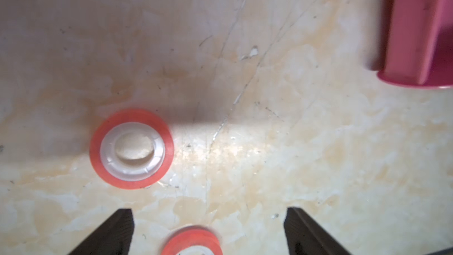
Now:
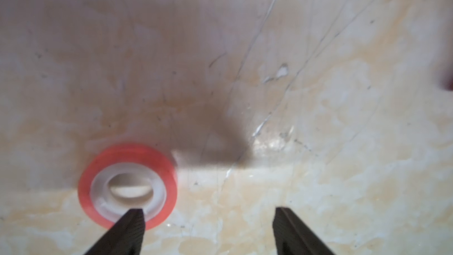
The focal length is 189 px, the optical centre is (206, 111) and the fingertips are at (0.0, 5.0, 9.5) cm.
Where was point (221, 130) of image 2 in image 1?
[209, 99]
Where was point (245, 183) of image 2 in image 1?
[229, 145]
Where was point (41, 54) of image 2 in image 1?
[65, 30]
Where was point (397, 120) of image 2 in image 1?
[339, 92]
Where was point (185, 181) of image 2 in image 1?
[179, 143]
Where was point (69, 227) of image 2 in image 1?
[75, 189]
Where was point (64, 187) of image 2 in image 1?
[74, 150]
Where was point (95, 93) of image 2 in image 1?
[107, 64]
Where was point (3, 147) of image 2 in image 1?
[22, 111]
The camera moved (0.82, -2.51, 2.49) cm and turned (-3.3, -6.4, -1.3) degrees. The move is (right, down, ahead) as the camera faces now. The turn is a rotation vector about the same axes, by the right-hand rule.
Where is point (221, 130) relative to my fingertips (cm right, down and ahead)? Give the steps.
Match in image 1: (209, 99)
Lens distortion: small
With the camera's turn undone = (209, 99) rotated by (3.3, 6.4, 1.3) degrees = (231, 88)
Disparity in y = 88 − 130 = -42 px
Pixels from centre = 88 − 111 = -23 px
Depth = (focal length × move down − pixels from centre × move ahead) ÷ disparity = (189 × (-2.51) − (-23) × 2.49) ÷ (-42) = (-474.39 − (-57.27)) ÷ (-42) = -417.12 ÷ (-42) = 9.9 cm
Right of the camera = (x − centre x) × depth ÷ focal length = (221 − 206) × 9.9 ÷ 189 = 0.8 cm
Down from the camera = (y − centre y) × depth ÷ focal length = (130 − 111) × 9.9 ÷ 189 = 1.0 cm
From the fingertips = (right, down, depth) − fingertips = (0.8, 1.0, 9.9) − (0.0, 5.0, 9.5) = (0.8, -4.0, 0.4) cm
Between the fingers? no
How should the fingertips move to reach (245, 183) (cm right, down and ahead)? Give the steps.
Match in image 1: (229, 145)
Lens distortion: small
With the camera's turn undone = (229, 145) rotated by (3.3, 6.4, 1.3) degrees = (250, 135)
Disparity in y = 135 − 183 = -48 px
Pixels from centre = 135 − 111 = 24 px
Depth = (focal length × move down − pixels from centre × move ahead) ÷ disparity = (189 × (-2.51) − 24 × 2.49) ÷ (-48) = (-474.39 − 59.76) ÷ (-48) = -534.15 ÷ (-48) = 11.1 cm
Right of the camera ≈ 2.3 cm
Down from the camera ≈ 4.0 cm
From the fingertips = (right, down, depth) − fingertips = (2.3, 4.0, 11.1) − (0.0, 5.0, 9.5) = (2.3, -1.0, 1.6) cm
Between the fingers? no
